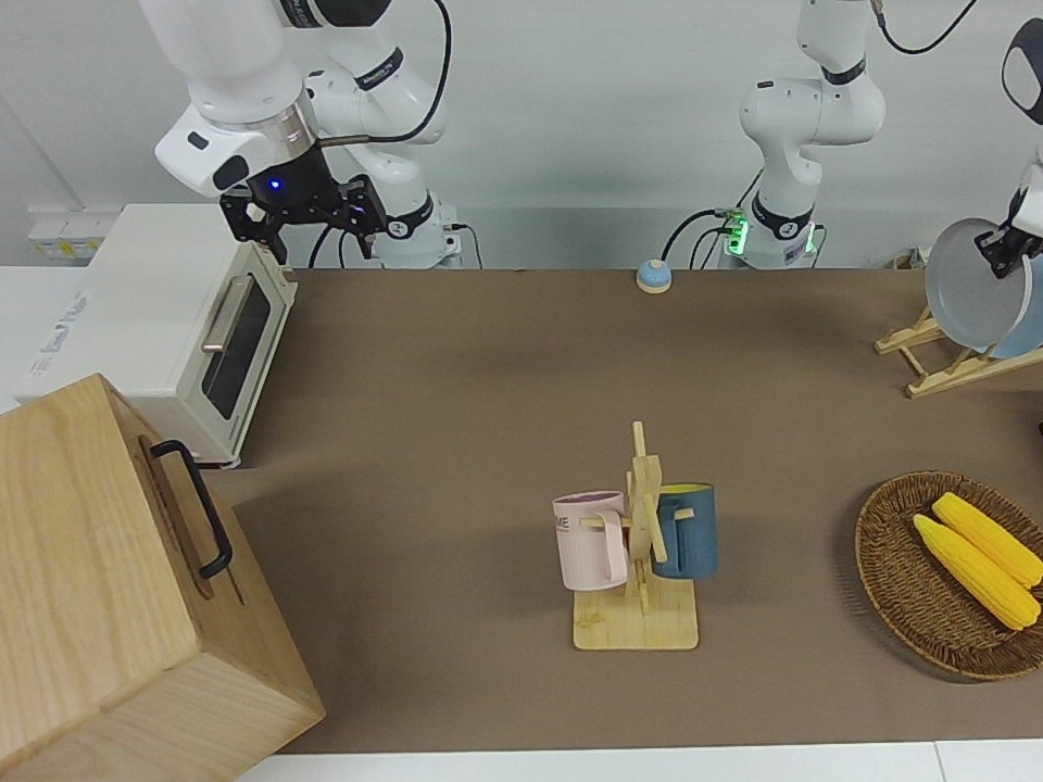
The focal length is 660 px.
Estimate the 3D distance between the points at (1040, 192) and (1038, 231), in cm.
4.1
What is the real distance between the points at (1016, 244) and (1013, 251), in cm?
1.3
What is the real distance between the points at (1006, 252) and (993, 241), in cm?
6.2
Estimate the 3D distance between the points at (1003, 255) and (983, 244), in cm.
5.7
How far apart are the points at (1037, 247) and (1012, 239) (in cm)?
4.8
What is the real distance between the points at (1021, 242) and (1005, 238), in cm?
2.5
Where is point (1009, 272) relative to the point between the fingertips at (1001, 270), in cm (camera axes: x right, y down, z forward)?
0.6, 0.3, -1.0
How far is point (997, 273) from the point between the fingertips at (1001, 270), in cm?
2.0
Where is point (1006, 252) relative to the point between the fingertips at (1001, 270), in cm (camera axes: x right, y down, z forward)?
-1.9, -1.6, -4.4
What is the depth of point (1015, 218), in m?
0.723
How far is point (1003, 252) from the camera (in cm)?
86.9
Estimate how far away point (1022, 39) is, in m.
0.677
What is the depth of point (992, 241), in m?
0.827
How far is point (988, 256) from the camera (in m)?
0.841
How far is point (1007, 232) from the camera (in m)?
0.810
